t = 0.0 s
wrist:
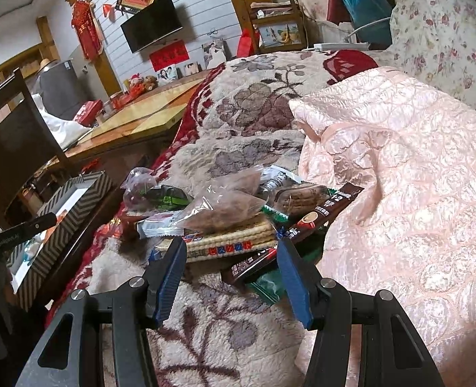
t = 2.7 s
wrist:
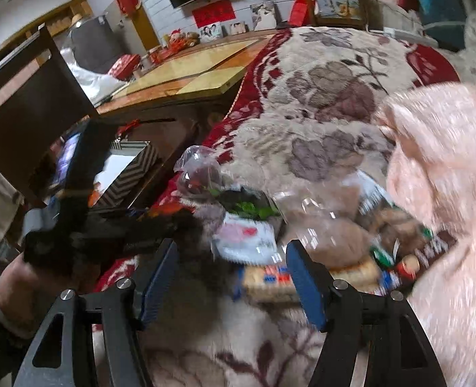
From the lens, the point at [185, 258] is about 20.3 centimeters away.
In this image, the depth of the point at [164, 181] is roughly 32.9 centimeters.
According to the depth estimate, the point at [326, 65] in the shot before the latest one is 37.7 centimeters from the camera.
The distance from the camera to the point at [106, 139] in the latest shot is 12.1 centimeters.
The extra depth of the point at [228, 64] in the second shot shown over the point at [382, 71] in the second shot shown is 36.6 centimeters.
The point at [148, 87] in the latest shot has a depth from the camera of 77.3 centimeters.
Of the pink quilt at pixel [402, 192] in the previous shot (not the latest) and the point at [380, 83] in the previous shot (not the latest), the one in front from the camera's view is the pink quilt at pixel [402, 192] in the previous shot (not the latest).
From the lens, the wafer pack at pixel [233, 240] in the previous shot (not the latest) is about 16.9 centimeters away.
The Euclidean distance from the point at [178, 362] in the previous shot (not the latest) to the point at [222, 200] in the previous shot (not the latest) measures 15.0 centimeters.
